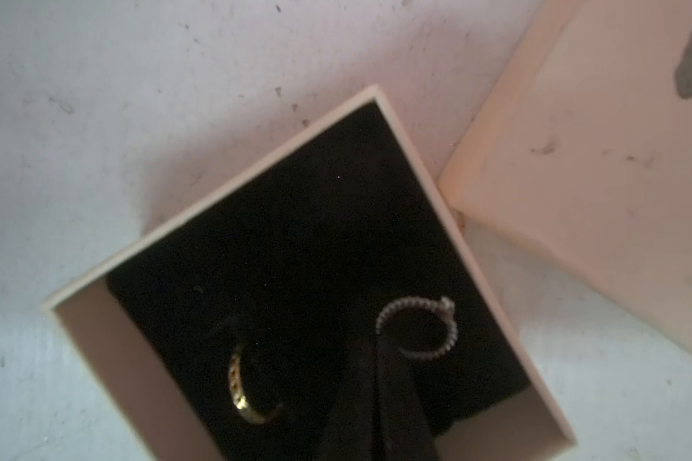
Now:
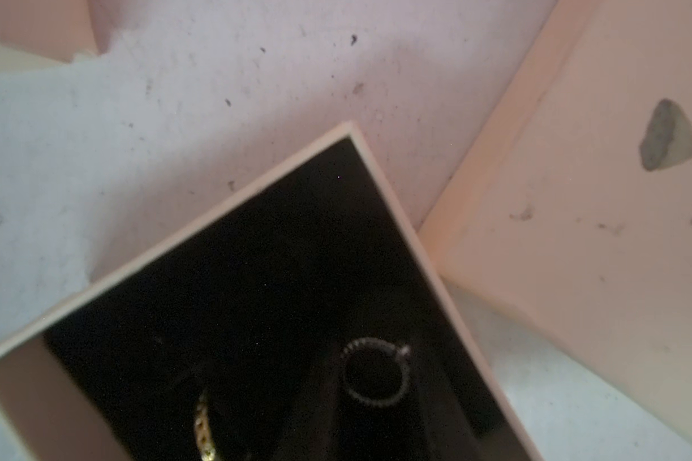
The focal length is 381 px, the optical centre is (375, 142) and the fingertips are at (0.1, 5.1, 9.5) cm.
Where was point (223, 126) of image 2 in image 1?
[272, 32]
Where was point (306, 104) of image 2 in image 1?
[353, 13]
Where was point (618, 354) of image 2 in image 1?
[646, 288]
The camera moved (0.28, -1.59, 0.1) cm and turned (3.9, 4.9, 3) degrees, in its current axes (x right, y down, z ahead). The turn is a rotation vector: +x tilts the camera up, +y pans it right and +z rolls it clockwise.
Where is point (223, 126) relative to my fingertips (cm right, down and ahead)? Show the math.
Same point in image 1: (272, 32)
Lens distortion: small, but non-square pixels can throw off triangulation
Depth by eye ≈ 10.6 cm
Right of the camera = (x − centre x) × depth / focal length = (223 − 375) × 10.6 / 381 = -4.2 cm
Down from the camera = (y − centre y) × depth / focal length = (126 − 142) × 10.6 / 381 = -0.4 cm
Offset = (right, down, depth) − fingertips = (-4.2, -0.4, 10.6) − (0.1, 5.1, 9.5) = (-4.3, -5.5, 1.1) cm
Between the fingers? no
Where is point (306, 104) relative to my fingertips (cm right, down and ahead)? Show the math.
Same point in image 1: (353, 13)
Lens distortion: small, but non-square pixels can throw off triangulation
Depth by eye ≈ 10.8 cm
Right of the camera = (x − centre x) × depth / focal length = (306 − 375) × 10.8 / 381 = -2.0 cm
Down from the camera = (y − centre y) × depth / focal length = (104 − 142) × 10.8 / 381 = -1.1 cm
Offset = (right, down, depth) − fingertips = (-2.0, -1.1, 10.8) − (0.1, 5.1, 9.5) = (-2.1, -6.2, 1.3) cm
Between the fingers? no
